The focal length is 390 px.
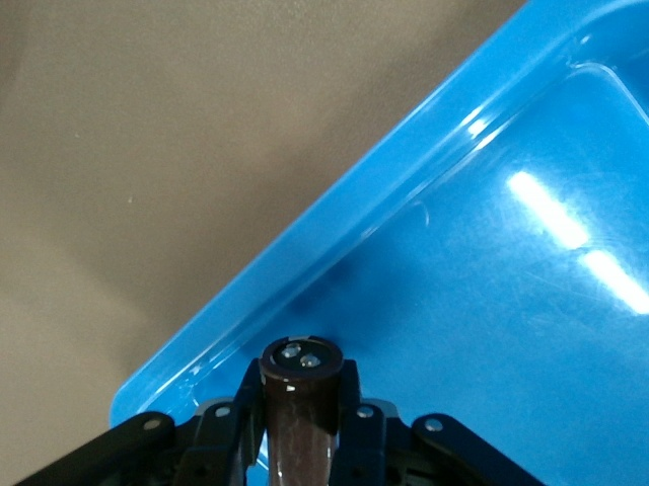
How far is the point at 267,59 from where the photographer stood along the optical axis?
0.450ft

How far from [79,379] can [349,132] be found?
7.29 inches

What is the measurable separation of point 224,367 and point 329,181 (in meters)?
0.097

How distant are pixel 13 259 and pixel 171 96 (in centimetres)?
11.5

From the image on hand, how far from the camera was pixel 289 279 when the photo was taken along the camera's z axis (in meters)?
0.129

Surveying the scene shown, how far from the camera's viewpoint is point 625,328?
0.477 ft

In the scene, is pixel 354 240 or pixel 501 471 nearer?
pixel 501 471

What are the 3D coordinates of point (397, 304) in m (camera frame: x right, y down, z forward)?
(0.027, 0.023, 0.156)

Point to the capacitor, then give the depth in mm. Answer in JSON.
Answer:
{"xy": [301, 405], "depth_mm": 129}

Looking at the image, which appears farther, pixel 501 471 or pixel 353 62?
pixel 353 62

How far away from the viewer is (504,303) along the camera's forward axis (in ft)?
0.490

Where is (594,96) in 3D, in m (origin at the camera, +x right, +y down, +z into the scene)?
(0.084, -0.048, 0.123)

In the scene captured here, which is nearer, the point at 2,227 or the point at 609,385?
the point at 609,385

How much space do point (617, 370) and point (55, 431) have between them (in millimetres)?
278

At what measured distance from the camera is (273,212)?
0.155 meters

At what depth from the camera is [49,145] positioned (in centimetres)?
16.1

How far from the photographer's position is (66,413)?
0.211 m

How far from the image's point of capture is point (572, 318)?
14.7 centimetres
